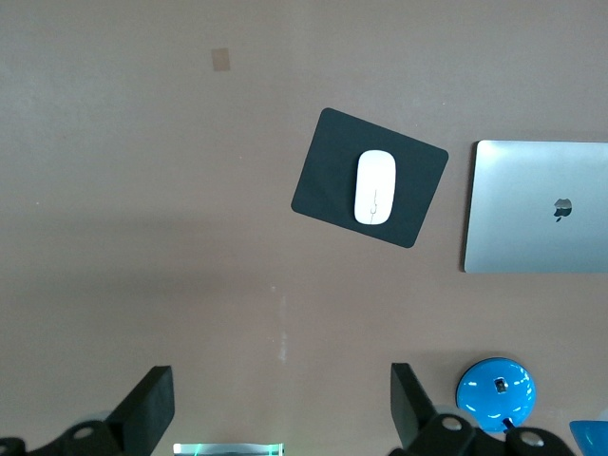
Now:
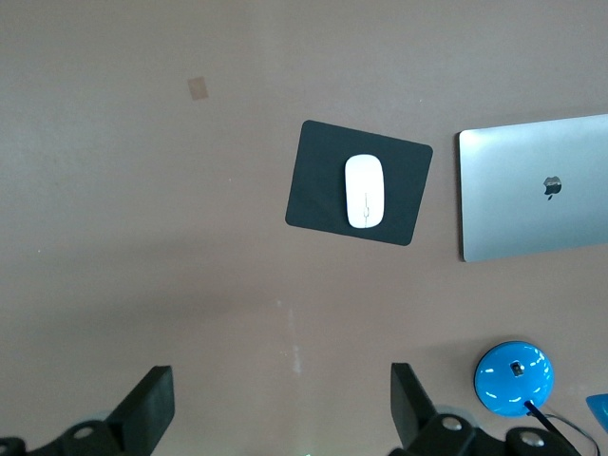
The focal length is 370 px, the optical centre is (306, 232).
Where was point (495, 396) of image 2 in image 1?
[474, 410]
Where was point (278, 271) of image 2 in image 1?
[277, 256]
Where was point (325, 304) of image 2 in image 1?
[319, 296]
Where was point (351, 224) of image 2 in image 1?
[357, 219]
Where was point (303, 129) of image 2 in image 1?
[322, 116]
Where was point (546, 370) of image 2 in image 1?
[529, 390]
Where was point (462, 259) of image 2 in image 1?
[462, 269]
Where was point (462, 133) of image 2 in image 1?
[480, 142]
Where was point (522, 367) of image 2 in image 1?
[505, 384]
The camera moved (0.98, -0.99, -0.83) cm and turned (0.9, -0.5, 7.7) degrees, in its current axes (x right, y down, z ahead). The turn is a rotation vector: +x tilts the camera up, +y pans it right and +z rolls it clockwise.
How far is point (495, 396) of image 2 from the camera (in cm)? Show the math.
Match in image 1: (474, 410)
Lens distortion: small
With the camera's turn undone = (474, 410) rotated by (-0.9, 0.5, -7.7) degrees = (502, 393)
Shift in x = 502 - 495 = 7 px, too small to triangulate
Depth by eye ~ 64.7 cm
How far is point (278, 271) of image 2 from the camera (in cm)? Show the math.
Match in image 1: (277, 256)
Lens distortion: small
With the camera's turn undone = (277, 256) rotated by (-0.9, 0.5, -7.7) degrees = (284, 265)
Shift in x = 284 - 278 = 6 px, too small to triangulate
Depth by eye ~ 59.5 cm
